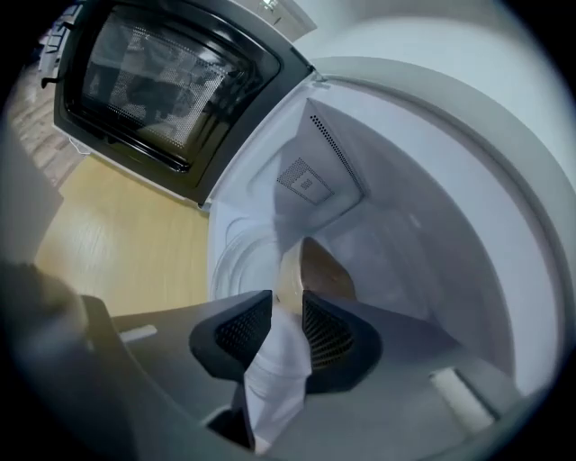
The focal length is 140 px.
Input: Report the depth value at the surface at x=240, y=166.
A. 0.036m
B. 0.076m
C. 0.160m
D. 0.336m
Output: C.
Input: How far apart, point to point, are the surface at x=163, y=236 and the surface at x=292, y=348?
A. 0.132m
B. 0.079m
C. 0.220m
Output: C.
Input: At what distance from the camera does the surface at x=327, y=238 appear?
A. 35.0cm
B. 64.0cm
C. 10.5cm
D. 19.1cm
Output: A.
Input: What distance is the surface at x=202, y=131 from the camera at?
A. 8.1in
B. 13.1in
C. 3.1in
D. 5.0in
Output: D.
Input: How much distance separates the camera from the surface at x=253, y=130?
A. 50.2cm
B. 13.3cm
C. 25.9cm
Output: B.
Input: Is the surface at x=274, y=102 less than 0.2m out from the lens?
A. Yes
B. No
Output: A.
